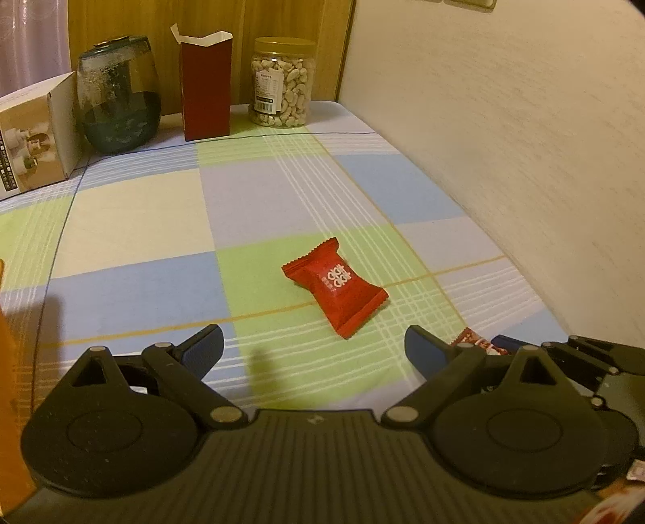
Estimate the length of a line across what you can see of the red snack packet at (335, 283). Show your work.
True size ≈ 6.5 cm
Edges: (307, 254), (368, 319)
Apparent size = sqrt((368 - 307)^2 + (319 - 254)^2) = 89 px
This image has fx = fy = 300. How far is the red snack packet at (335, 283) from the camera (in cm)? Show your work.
Depth = focal length * true size / apparent size = 300 * 6.5 / 89 = 21.9 cm
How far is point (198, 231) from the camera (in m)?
0.26
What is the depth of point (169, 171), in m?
0.33
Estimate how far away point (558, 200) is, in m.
0.22
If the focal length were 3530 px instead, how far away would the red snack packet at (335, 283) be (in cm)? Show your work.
Depth = focal length * true size / apparent size = 3530 * 6.5 / 89 = 257.8 cm
